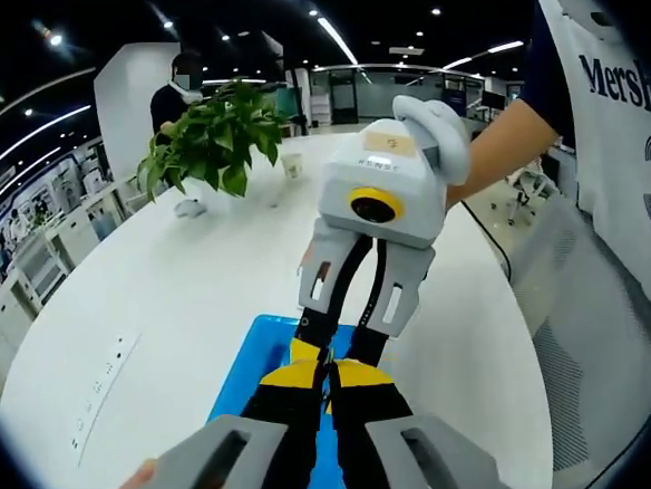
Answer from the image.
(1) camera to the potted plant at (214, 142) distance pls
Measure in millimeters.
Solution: 416 millimeters
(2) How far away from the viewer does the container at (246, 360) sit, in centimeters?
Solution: 20.3 centimeters
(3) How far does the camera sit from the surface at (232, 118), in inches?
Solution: 16.0 inches
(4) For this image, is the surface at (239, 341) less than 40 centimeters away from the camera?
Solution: yes
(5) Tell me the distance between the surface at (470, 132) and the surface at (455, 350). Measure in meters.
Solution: 5.309 meters
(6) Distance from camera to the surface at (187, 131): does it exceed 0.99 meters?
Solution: no
